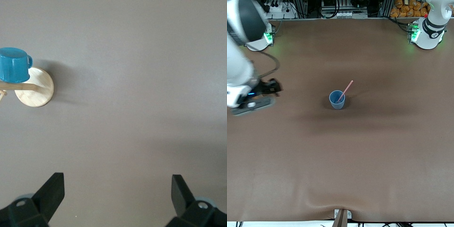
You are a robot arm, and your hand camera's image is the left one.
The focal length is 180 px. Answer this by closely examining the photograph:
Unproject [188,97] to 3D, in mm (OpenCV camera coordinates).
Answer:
(243, -53, 578)

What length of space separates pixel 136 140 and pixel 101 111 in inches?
6.01

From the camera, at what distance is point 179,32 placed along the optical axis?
558mm

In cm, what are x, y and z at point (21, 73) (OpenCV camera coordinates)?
(-23.8, -10.5, 49.8)

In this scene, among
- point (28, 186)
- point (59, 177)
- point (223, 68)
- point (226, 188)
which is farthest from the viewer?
point (28, 186)

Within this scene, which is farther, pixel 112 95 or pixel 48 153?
pixel 48 153

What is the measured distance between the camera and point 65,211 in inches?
26.66

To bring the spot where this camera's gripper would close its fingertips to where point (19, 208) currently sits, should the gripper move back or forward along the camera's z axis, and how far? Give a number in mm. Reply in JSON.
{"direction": "back", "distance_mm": 51}

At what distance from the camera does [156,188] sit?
2.057ft

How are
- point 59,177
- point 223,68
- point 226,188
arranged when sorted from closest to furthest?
1. point 59,177
2. point 223,68
3. point 226,188

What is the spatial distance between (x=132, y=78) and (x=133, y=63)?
48 millimetres

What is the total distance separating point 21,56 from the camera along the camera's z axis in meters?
0.481

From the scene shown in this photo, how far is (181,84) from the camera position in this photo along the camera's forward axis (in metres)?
0.576

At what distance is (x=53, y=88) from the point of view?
2.046 ft

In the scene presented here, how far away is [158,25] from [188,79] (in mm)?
194

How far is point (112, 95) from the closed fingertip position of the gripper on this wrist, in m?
0.460

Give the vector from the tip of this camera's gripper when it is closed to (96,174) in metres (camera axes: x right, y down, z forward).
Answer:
(-0.062, 0.151, 0.483)

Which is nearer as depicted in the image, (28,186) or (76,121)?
(76,121)

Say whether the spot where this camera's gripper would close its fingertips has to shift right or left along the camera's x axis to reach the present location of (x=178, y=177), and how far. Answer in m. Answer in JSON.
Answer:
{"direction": "right", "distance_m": 0.051}

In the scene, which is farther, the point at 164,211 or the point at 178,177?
the point at 164,211

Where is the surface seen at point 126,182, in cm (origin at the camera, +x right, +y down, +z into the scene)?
(4.6, 24.3, 63.7)

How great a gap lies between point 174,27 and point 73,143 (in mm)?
500

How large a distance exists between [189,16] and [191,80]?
7.78 inches

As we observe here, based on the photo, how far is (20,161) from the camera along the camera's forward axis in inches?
26.51

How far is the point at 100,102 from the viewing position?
0.615 m

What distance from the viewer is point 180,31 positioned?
1.827 ft

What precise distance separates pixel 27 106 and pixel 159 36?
494 millimetres
